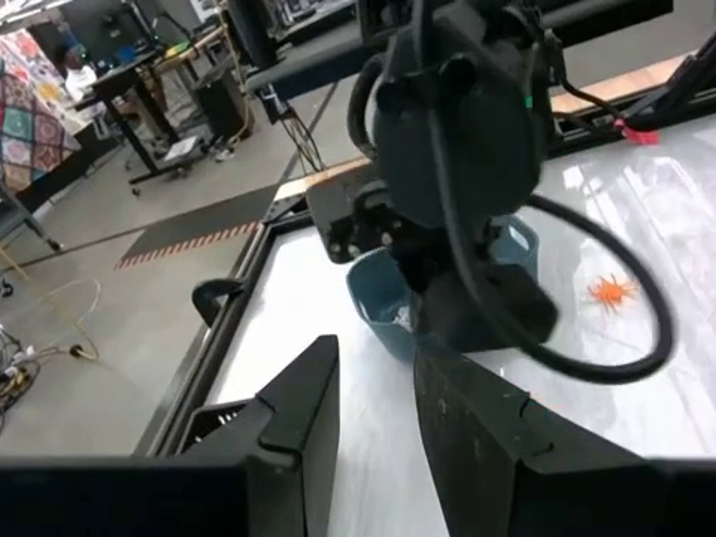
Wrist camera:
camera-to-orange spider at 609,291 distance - 38.2 centimeters
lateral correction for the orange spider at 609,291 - Right: 20.8 centimeters
